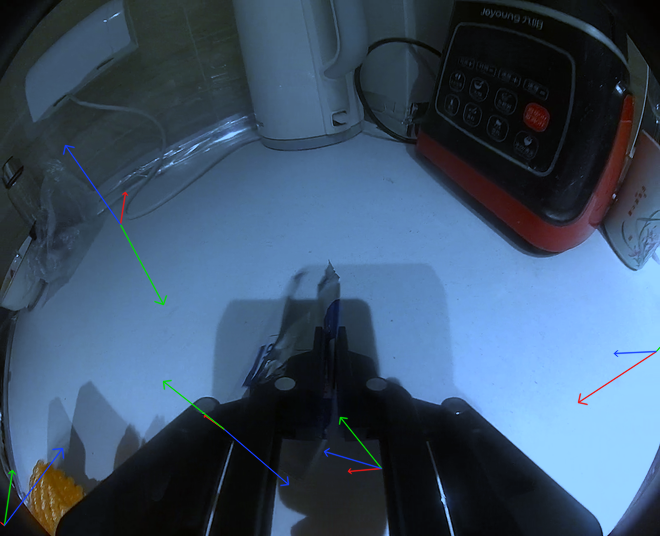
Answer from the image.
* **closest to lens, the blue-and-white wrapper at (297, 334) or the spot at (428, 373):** the spot at (428, 373)
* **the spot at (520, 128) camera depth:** 12 centimetres
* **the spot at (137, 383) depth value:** 13 centimetres
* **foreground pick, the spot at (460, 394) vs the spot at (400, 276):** the spot at (460, 394)
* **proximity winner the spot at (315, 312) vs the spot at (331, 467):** the spot at (331, 467)
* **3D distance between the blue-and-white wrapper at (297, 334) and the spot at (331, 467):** 8 centimetres
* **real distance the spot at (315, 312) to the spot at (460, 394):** 10 centimetres
